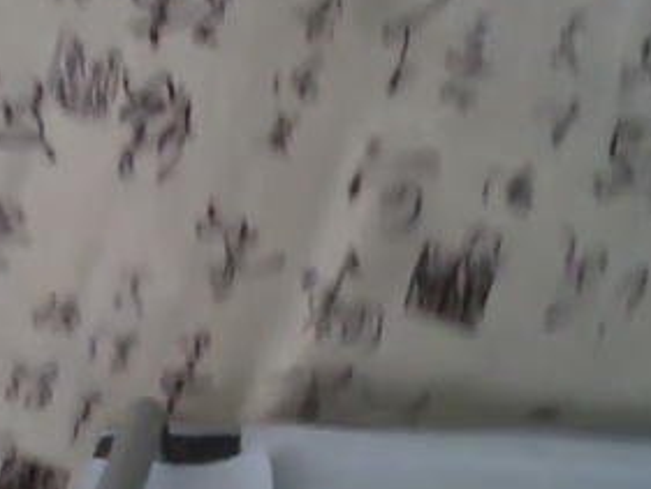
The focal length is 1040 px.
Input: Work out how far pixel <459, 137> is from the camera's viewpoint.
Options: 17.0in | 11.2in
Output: 17.0in
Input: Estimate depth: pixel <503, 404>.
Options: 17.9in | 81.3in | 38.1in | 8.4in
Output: 17.9in
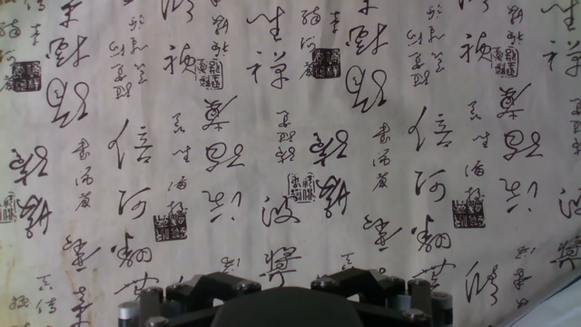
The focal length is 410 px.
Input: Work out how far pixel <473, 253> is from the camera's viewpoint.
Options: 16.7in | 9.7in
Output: 16.7in
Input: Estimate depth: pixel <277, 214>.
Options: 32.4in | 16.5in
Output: 16.5in
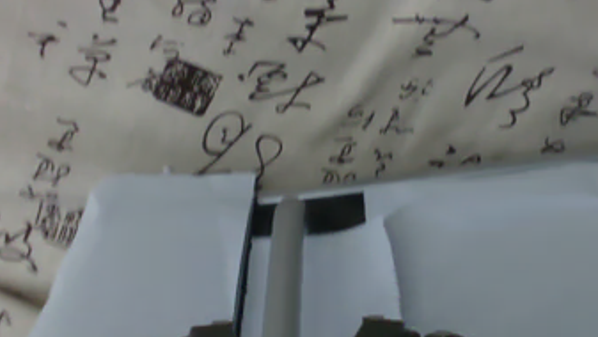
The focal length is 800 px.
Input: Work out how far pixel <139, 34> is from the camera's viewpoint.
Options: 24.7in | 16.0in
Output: 16.0in
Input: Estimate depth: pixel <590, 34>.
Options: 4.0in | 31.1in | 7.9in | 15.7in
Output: 15.7in
